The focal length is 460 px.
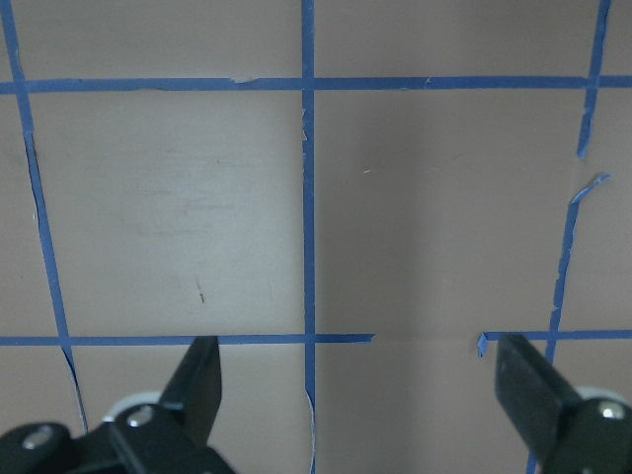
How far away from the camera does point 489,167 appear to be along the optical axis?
40.4cm

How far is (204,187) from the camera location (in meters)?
0.40

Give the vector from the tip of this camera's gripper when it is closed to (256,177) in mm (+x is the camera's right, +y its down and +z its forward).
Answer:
(-70, -89, 243)

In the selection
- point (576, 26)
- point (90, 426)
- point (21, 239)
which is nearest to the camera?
point (576, 26)

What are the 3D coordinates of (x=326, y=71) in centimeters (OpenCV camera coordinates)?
(0.2, -13.4, 37.8)

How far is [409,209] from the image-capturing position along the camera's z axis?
16.32 inches

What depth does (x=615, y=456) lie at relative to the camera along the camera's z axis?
81 mm

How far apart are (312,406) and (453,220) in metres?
0.24

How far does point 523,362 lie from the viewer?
124 millimetres

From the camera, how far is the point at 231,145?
394 mm

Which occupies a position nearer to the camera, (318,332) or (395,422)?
(318,332)

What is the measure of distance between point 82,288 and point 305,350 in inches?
8.59

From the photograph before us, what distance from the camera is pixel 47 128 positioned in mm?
387

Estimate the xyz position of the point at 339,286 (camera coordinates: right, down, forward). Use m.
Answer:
(0.014, 0.048, 0.436)

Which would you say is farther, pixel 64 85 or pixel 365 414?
pixel 365 414

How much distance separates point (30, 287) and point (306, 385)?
0.28 meters

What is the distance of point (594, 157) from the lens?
0.40m

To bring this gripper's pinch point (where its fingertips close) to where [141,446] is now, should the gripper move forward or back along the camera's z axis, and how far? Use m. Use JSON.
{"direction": "back", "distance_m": 0.071}

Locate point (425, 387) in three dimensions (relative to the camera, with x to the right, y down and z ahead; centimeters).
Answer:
(10.3, 15.5, 47.0)

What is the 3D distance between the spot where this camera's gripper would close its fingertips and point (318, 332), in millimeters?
296

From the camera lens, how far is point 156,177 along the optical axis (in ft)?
1.31

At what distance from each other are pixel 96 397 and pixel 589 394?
1.653 ft

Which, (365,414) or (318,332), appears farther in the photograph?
(365,414)

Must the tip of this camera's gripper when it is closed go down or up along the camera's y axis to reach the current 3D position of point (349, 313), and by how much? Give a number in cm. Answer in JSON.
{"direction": "down", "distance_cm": 3.6}

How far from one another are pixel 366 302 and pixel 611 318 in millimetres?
241

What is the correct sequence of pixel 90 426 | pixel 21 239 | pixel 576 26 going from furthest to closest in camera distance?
1. pixel 90 426
2. pixel 21 239
3. pixel 576 26

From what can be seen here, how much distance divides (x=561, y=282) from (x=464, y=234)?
10.8cm
